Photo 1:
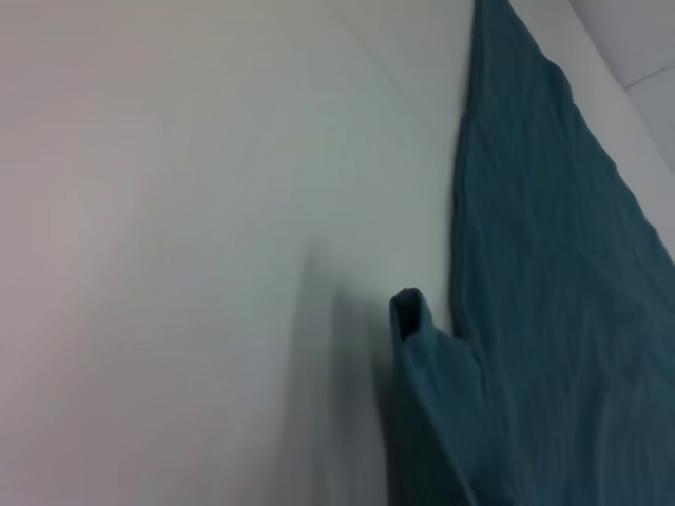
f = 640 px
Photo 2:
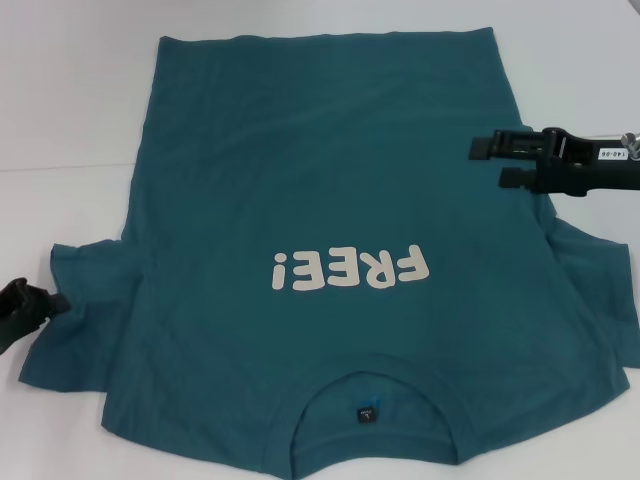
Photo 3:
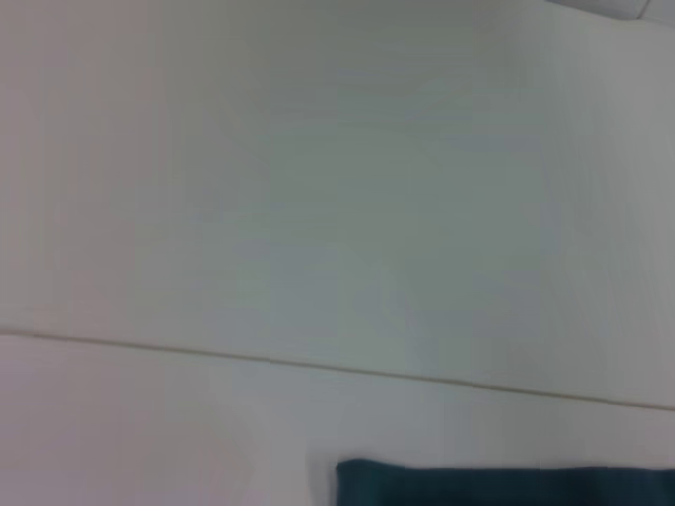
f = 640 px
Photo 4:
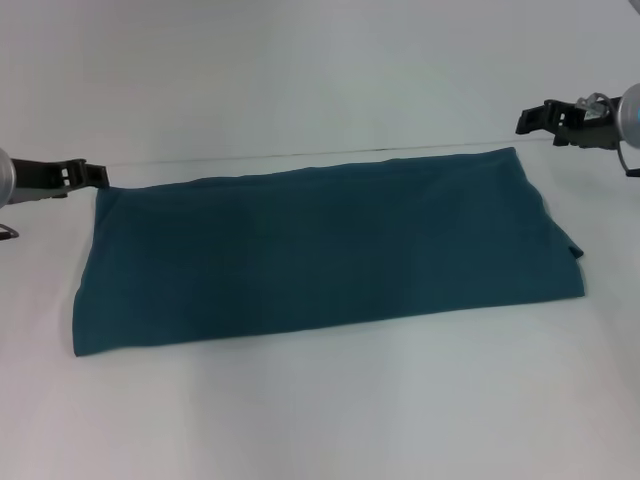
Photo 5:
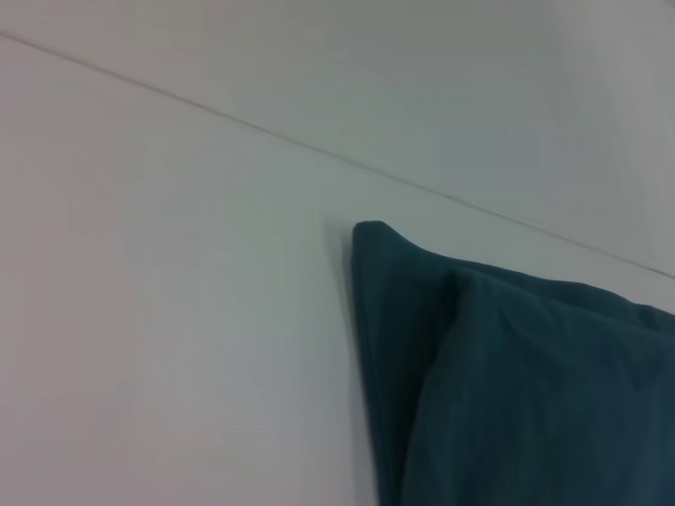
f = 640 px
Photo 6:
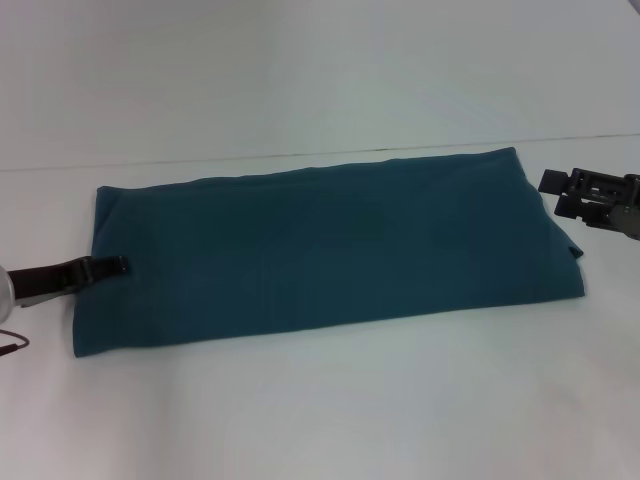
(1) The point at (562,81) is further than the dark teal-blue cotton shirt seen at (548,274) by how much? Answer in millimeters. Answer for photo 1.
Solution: approximately 181 mm
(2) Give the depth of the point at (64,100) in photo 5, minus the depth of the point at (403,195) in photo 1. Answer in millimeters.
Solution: -56 mm
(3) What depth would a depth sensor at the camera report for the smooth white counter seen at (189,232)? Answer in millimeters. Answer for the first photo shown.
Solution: approximately 194 mm
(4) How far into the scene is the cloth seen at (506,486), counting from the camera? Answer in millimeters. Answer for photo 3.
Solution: approximately 296 mm
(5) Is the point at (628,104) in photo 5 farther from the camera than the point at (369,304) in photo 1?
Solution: yes
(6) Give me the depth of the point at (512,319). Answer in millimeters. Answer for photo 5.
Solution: approximately 285 mm
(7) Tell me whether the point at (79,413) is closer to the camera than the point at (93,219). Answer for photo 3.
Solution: yes
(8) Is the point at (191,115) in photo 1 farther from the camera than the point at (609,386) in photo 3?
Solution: no
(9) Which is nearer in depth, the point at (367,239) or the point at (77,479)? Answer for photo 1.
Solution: the point at (77,479)
